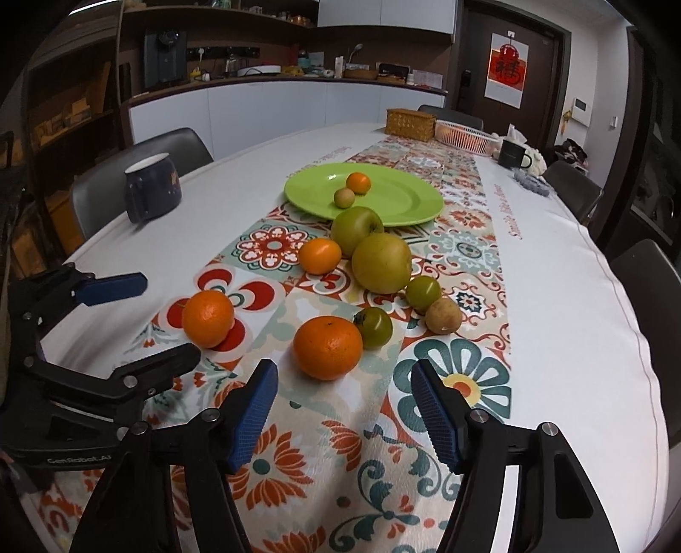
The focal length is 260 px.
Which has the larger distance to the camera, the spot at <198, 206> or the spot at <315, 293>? the spot at <198, 206>
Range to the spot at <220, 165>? about 19.4 inches
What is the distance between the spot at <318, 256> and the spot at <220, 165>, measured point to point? about 17.8 inches
